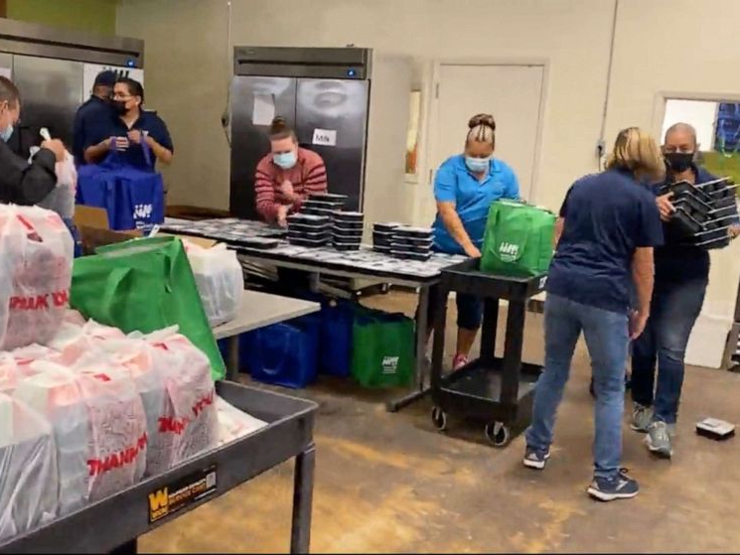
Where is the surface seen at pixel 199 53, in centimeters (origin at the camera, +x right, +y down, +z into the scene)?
(-134, -176, 655)

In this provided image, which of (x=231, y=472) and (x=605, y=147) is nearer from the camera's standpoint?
(x=231, y=472)

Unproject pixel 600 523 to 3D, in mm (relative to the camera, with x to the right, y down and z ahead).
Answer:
(209, 224, 771)

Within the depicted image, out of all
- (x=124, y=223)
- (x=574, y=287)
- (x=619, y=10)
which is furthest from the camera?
(x=619, y=10)

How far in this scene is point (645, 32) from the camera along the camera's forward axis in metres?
4.60

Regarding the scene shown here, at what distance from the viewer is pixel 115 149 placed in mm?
4149

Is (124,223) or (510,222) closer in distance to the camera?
(510,222)

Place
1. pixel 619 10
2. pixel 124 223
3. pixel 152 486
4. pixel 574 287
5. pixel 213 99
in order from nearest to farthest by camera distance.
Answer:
pixel 152 486 → pixel 574 287 → pixel 124 223 → pixel 619 10 → pixel 213 99

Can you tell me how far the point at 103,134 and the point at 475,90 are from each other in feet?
8.63

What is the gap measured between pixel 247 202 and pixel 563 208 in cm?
340

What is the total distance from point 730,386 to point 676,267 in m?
0.59

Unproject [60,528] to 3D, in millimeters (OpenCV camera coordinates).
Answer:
(-445, 361, 1190)

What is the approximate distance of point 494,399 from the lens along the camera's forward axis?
3318mm

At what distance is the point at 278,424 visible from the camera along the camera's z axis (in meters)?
1.66

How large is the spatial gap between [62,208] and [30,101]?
245 centimetres

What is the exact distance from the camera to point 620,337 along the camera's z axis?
8.94ft

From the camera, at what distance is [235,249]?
3.78 m

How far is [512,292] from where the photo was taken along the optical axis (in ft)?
10.5

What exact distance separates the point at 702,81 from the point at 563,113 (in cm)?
341

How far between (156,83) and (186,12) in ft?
2.16

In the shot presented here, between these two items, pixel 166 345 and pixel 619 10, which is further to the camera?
pixel 619 10

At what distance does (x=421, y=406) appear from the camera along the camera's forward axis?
3697 millimetres

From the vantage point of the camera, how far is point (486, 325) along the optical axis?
3.82m
